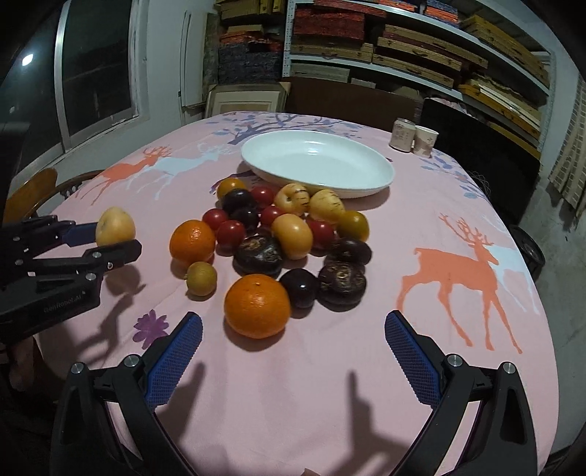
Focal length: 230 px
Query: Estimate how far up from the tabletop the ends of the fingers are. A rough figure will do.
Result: The drop is 0.04 m.
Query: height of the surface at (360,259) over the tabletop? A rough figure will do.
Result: Its height is 0.02 m.
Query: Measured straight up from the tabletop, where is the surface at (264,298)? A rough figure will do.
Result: It's 0.04 m up.
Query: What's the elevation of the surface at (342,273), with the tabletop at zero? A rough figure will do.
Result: It's 0.02 m up.
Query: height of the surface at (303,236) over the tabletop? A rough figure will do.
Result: It's 0.03 m up.
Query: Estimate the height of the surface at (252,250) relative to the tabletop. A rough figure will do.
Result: Its height is 0.02 m.
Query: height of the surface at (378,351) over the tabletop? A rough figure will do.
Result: It's 0.00 m up.
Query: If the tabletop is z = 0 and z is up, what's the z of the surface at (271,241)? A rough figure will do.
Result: Its height is 0.02 m.
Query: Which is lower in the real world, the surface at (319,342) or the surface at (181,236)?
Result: It's the surface at (319,342).
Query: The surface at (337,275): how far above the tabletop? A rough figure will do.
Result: Its height is 0.02 m.
